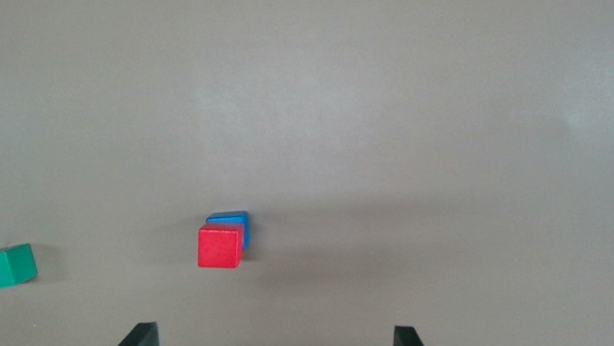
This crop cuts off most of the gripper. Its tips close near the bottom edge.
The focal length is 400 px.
Given the gripper's current pointing direction, how far ahead of the fingertips is the blue block seen at (231, 217)? Reply in plain English. I'd say 37.8cm.
Is the red block seen at (219, 241) at a distance of less than 19cm from the tips of the gripper fingers? True or false? False
Give the horizontal offset in the image from the fingertips to the blue block seen at (231, 217). Reply in plain English. Something like 8.6cm to the left.
